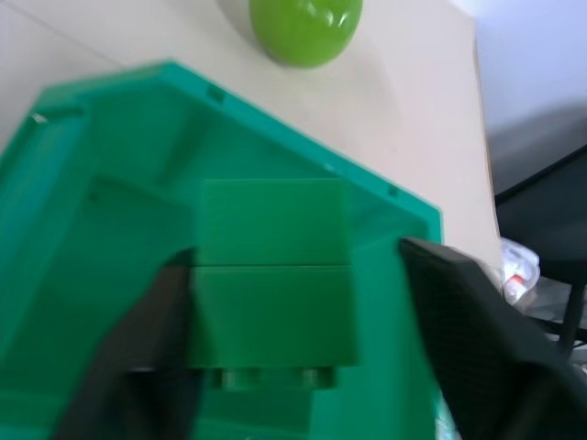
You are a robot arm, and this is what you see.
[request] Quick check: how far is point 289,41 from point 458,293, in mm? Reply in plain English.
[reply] Point 458,293 lies at a distance from point 289,41 of about 221mm.
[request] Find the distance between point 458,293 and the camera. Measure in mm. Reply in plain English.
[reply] The distance between the camera and point 458,293 comes out to 69mm.
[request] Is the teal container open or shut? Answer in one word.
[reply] Open
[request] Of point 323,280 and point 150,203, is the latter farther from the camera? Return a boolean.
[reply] True
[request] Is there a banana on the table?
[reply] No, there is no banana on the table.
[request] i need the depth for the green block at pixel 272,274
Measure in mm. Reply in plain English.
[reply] Along the camera's viewing axis, the green block at pixel 272,274 is 80mm out.
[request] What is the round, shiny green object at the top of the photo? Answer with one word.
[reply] Apple
